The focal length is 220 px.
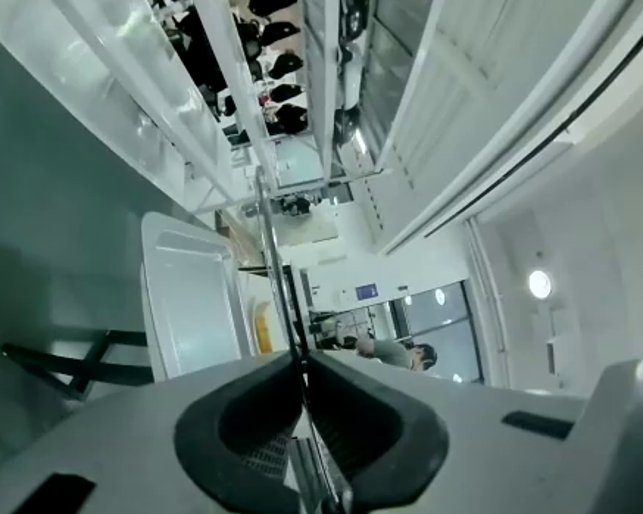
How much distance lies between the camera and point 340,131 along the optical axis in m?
1.180

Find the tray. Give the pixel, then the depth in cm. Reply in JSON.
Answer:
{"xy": [187, 305], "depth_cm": 22.3}

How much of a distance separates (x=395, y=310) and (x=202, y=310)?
480.1cm

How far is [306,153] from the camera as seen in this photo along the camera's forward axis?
5233 millimetres

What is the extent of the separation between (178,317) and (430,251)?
5237 millimetres

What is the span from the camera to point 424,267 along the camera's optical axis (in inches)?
184.95

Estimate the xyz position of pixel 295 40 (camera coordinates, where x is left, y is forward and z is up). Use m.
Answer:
(0.131, 1.020, 1.335)

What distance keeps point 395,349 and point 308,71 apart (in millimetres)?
1960

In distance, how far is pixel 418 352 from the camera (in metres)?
1.490

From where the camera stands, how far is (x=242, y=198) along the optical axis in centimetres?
166.2

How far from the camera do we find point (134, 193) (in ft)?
3.058

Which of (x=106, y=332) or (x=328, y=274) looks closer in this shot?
(x=106, y=332)

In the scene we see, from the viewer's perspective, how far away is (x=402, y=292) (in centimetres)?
459.4

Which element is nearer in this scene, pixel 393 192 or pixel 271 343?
pixel 271 343

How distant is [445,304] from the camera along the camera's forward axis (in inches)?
185.92

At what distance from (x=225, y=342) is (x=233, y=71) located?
995 mm

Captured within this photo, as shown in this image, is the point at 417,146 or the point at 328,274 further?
the point at 328,274

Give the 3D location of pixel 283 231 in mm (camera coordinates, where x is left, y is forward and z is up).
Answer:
(761, 4366, 501)
